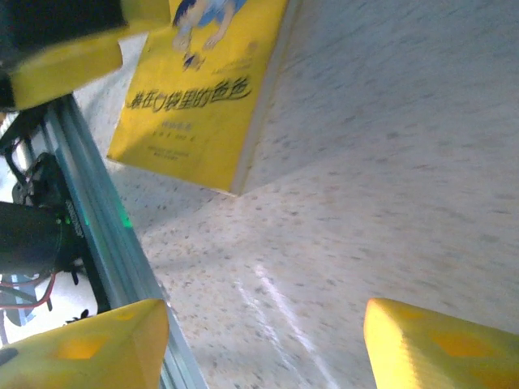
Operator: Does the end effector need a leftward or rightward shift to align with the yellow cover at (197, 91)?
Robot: left
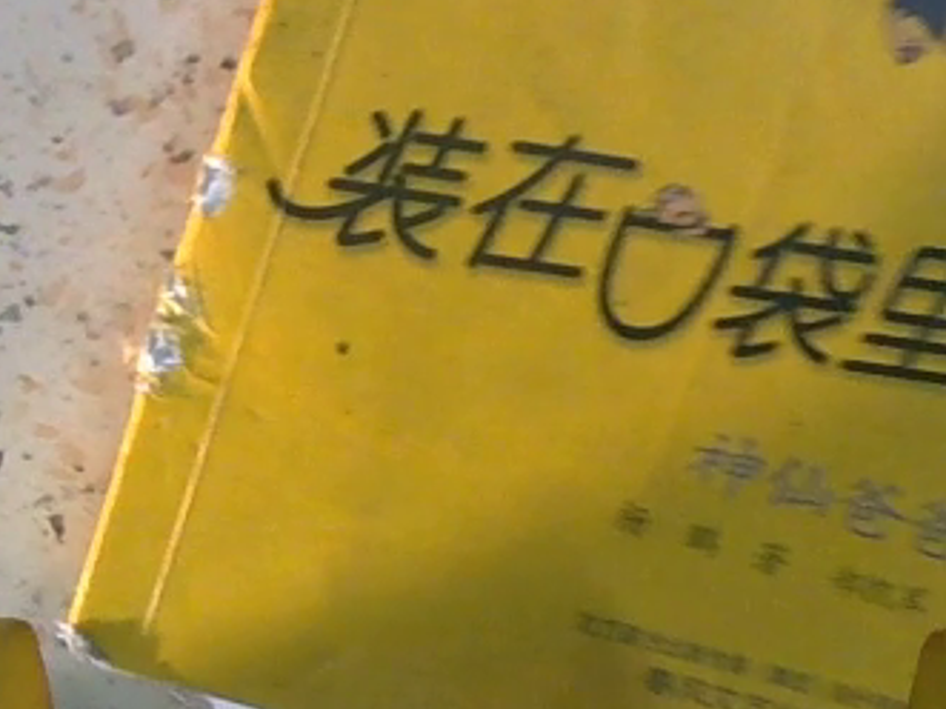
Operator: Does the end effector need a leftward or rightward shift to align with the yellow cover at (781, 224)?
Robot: right
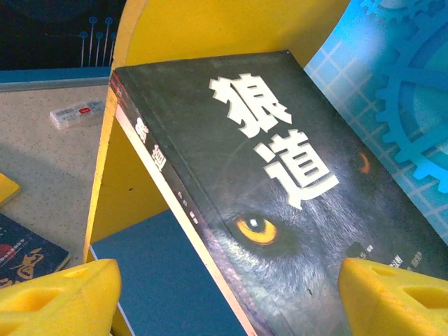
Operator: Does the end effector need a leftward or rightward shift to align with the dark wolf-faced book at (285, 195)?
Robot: right
